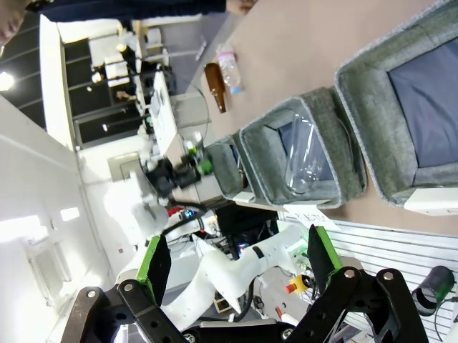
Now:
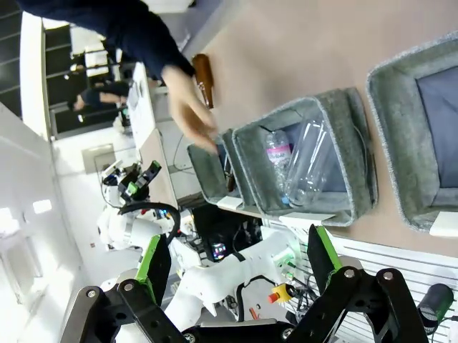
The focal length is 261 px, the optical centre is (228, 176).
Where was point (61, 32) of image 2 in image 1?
[80, 45]
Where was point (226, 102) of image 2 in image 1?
[237, 106]
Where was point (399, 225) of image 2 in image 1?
[388, 206]
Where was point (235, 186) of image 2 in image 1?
[248, 182]
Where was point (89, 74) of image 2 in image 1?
[110, 85]
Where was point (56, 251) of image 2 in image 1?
[84, 256]
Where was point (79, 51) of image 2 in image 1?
[99, 62]
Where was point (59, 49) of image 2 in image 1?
[79, 62]
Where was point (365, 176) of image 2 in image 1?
[351, 163]
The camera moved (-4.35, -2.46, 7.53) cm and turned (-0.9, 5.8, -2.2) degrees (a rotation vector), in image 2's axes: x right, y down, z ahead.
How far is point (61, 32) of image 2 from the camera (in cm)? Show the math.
Match in image 1: (80, 45)
Lens distortion: too large to triangulate
Depth: about 386.3 cm
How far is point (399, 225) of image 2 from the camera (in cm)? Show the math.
Match in image 1: (388, 206)
Lens distortion: too large to triangulate
Depth: about 38.3 cm
